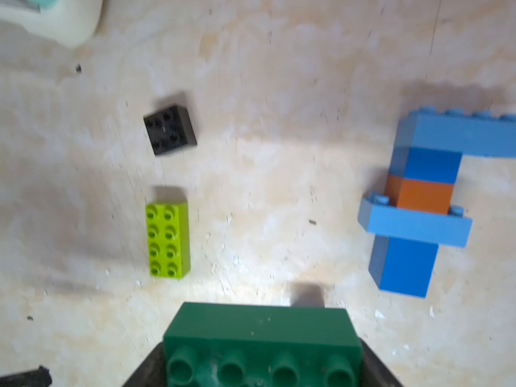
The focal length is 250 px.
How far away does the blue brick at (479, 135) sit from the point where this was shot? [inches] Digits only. 6.1
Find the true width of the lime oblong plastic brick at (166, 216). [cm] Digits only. 3.7
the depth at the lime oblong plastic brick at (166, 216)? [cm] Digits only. 21.8
